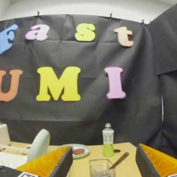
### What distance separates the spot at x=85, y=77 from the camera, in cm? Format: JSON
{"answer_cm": 105}

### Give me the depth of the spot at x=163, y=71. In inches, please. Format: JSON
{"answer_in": 40}

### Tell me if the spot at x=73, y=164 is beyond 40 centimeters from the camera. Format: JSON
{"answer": true}

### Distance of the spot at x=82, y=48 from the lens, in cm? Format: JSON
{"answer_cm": 111}

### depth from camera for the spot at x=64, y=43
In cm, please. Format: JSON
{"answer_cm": 109}

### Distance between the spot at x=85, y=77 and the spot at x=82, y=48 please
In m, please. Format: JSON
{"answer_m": 0.32}

